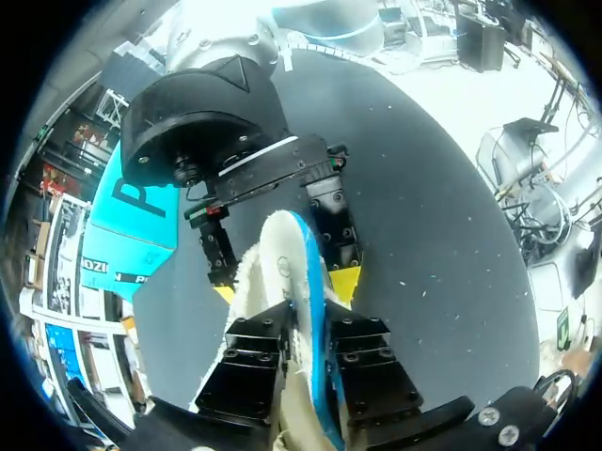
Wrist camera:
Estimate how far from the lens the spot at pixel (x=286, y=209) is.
Looks like 190 millimetres.

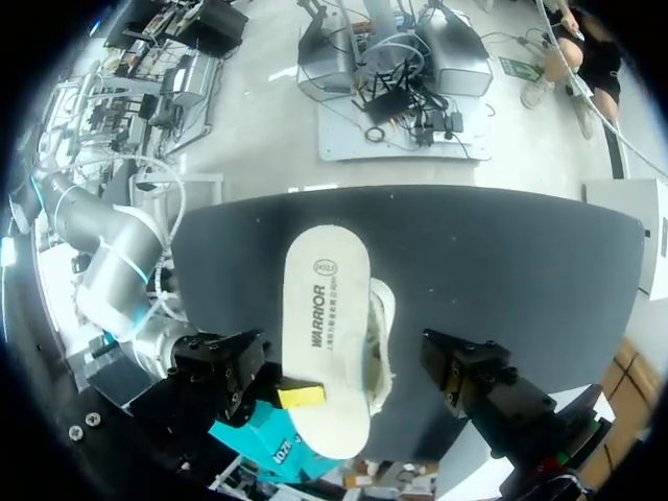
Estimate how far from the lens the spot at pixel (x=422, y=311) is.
Looks like 298 millimetres.

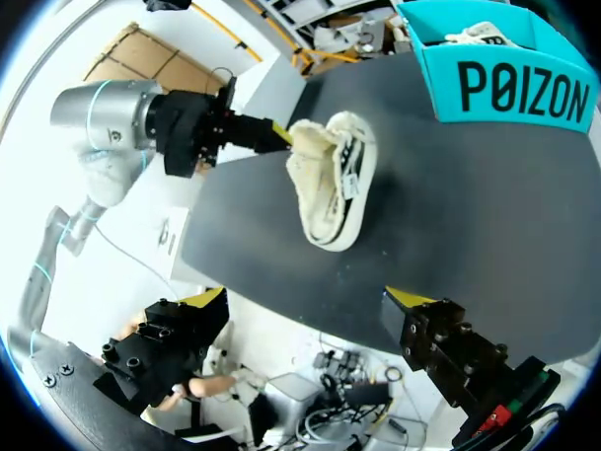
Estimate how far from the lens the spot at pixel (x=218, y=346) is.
Looks like 1474 millimetres.

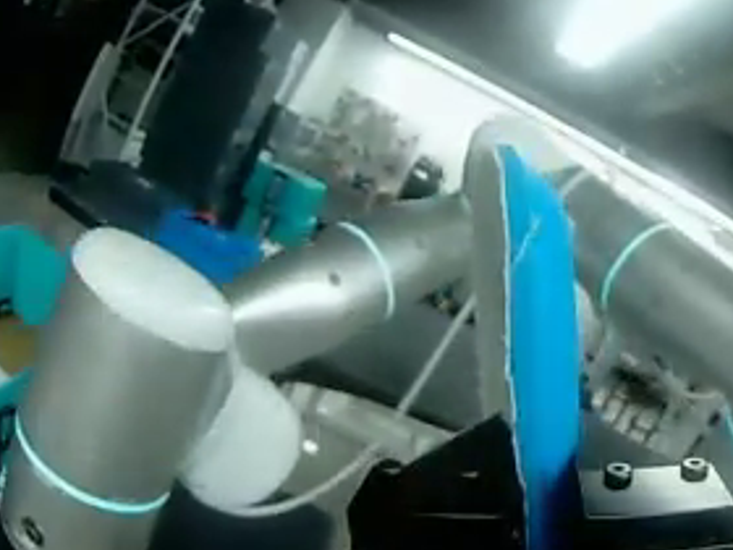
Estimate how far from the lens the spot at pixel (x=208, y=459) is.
Looks like 287 millimetres.

